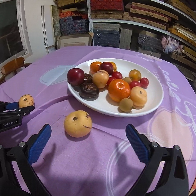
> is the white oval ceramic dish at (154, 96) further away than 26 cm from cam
no
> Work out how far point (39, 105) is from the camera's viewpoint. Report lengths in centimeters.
19.6 cm
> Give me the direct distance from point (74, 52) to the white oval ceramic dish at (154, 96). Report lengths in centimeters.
51.5 cm
